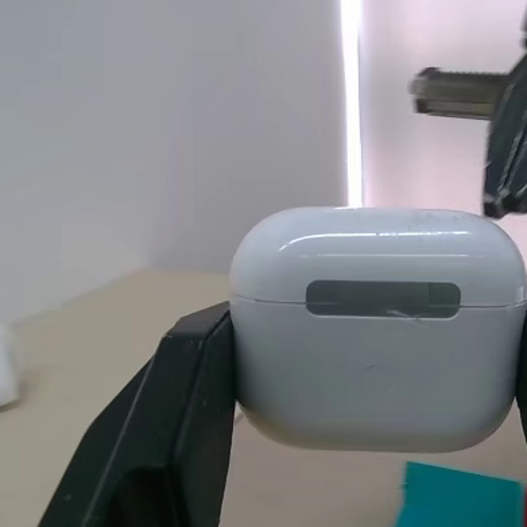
Could a parallel gripper set to 28 mm close around the white case at [379, 318]? no
